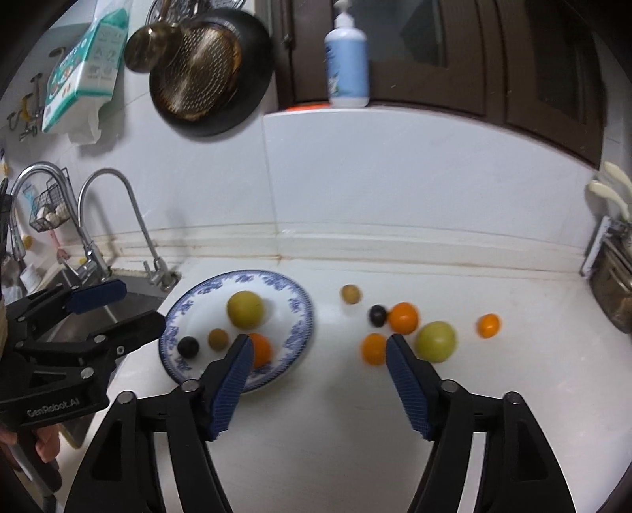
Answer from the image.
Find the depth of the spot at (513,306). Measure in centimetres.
29.7
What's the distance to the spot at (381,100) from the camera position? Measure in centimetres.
31.4
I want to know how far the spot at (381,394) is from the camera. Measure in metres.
0.225
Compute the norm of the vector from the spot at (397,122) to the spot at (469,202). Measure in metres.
0.173
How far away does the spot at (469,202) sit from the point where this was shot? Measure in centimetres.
33.0
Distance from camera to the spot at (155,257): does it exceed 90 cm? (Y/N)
N
